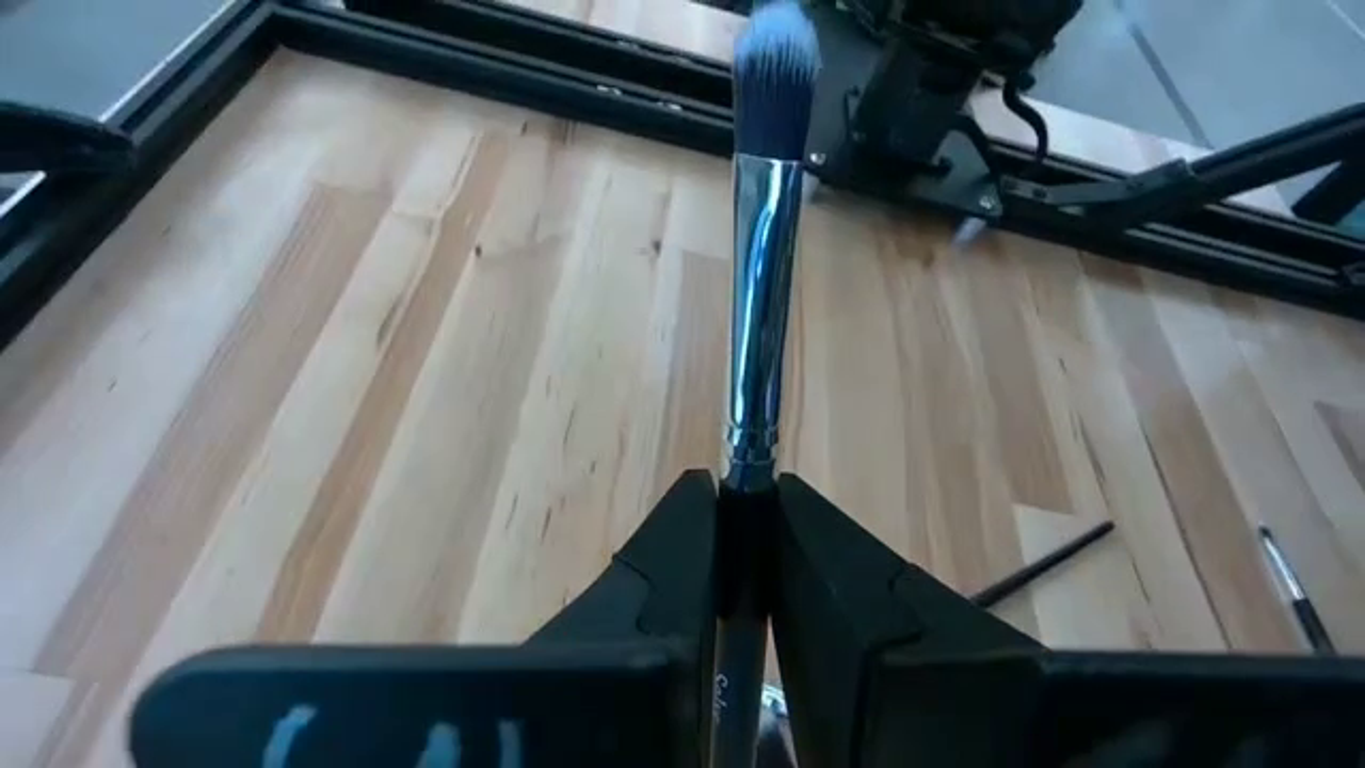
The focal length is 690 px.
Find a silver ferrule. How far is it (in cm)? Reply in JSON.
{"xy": [764, 178], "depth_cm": 7.7}
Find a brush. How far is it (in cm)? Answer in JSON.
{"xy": [775, 45], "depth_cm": 7.3}
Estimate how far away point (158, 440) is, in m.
0.240
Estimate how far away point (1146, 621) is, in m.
0.289
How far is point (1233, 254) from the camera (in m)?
0.446
